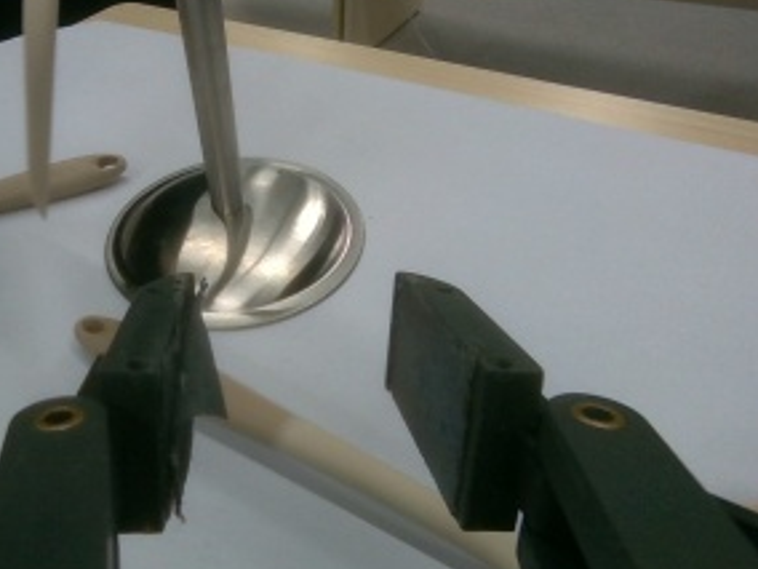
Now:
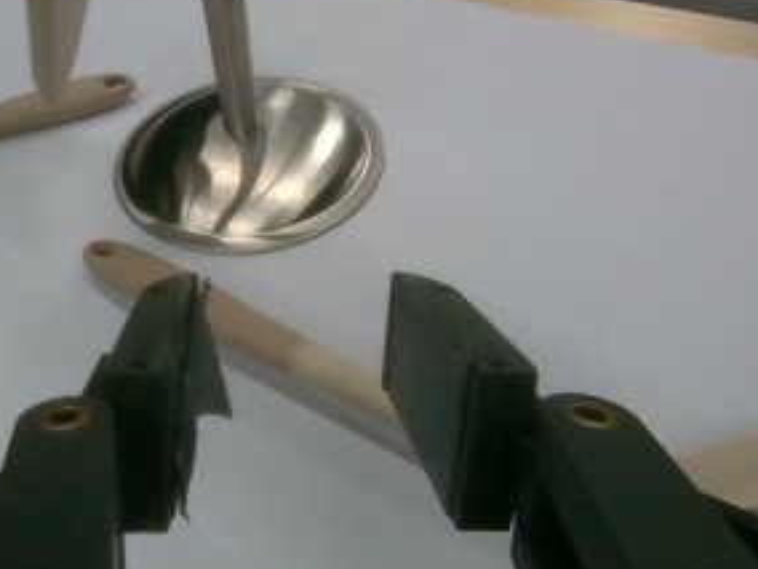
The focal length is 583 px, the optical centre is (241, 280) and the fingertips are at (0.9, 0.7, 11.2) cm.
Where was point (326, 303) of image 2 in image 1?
[312, 378]
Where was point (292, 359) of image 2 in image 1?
[279, 434]
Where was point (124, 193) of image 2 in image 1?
[115, 270]
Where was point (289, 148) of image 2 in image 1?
[273, 226]
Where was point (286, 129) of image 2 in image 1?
[270, 208]
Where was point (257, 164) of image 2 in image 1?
[243, 242]
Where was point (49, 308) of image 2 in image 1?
[40, 384]
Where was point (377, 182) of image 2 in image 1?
[358, 259]
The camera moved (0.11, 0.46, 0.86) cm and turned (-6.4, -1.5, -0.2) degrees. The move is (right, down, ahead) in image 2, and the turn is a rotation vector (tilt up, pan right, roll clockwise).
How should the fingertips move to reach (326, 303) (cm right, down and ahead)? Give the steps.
Match in image 1: (312, 378)
Lens distortion: small
Without the rotation = (312, 378) rotated by (6.4, 1.5, 0.2) degrees = (326, 312)
Parallax in y = 312 − 303 = 9 px, too small to triangulate
Depth by eye ≈ 25.5 cm
Right of the camera = (x − centre x) × depth / focal length = (326 − 241) × 25.5 / 583 = 3.7 cm
Down from the camera = (y − centre y) × depth / focal length = (303 − 280) × 25.5 / 583 = 1.0 cm
From the fingertips = (right, down, depth) − fingertips = (3.7, 1.0, 25.5) − (0.9, 0.7, 11.2) = (2.8, 0.3, 14.3) cm
Between the fingers? no
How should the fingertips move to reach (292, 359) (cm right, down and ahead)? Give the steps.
Match in image 1: (279, 434)
Lens distortion: small
Without the rotation = (279, 434) rotated by (6.4, 1.5, 0.2) degrees = (293, 366)
Parallax in y = 366 − 359 = 7 px, too small to triangulate
Depth by eye ≈ 22.3 cm
Right of the camera = (x − centre x) × depth / focal length = (292 − 241) × 22.3 / 583 = 2.0 cm
Down from the camera = (y − centre y) × depth / focal length = (359 − 280) × 22.3 / 583 = 3.0 cm
From the fingertips = (right, down, depth) − fingertips = (2.0, 3.0, 22.3) − (0.9, 0.7, 11.2) = (1.1, 2.3, 11.1) cm
Between the fingers? no
